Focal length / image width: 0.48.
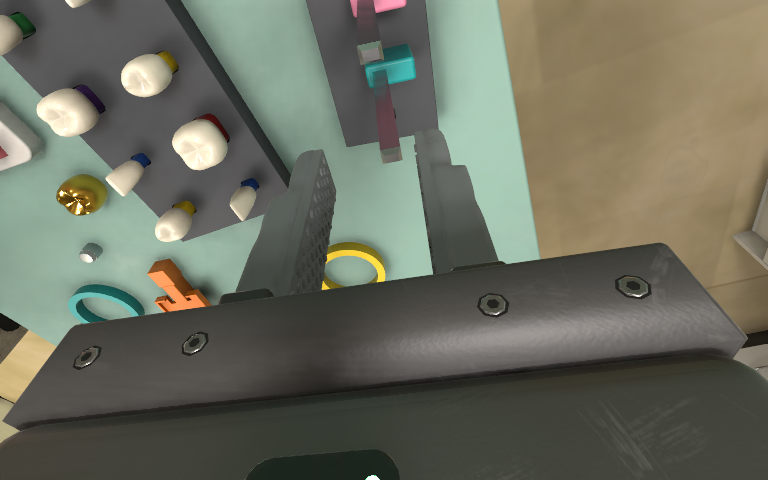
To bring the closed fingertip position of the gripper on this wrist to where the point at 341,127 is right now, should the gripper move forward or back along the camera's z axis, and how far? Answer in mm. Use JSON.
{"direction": "forward", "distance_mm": 131}

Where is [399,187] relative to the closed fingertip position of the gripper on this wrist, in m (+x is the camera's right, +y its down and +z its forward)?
(0.018, -0.016, 0.190)

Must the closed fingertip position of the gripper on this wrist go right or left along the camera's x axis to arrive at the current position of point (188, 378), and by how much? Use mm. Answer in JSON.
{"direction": "left", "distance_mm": 27}

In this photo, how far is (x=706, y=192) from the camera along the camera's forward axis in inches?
54.38

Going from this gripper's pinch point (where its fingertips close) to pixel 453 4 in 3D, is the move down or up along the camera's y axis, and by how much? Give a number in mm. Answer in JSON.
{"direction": "up", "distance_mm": 122}

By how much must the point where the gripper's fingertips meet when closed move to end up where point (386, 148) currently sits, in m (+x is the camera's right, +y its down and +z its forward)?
(0.005, -0.005, -0.001)

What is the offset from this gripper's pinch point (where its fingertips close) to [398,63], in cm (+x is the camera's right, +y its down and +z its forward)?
(1.3, -7.1, 7.1)

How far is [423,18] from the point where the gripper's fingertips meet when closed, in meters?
0.138

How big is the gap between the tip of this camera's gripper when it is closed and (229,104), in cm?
17.3

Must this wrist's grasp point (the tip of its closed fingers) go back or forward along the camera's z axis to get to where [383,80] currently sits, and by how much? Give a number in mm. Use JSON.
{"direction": "forward", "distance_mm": 59}

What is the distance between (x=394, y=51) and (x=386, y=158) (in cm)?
11.9

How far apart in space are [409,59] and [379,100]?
0.166ft

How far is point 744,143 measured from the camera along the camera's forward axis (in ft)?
4.122

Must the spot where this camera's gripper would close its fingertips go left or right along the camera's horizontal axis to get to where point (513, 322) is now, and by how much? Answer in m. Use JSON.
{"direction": "right", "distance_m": 0.024}

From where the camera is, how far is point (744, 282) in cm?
169.6

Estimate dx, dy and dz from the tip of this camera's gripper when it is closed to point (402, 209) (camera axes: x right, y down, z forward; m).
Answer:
(0.021, 0.002, 0.205)

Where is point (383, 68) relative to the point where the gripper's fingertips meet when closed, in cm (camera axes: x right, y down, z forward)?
(0.4, -6.9, 7.2)

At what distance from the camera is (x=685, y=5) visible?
998 millimetres

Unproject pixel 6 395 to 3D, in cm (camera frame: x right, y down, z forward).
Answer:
(-224.9, 92.6, 228.6)
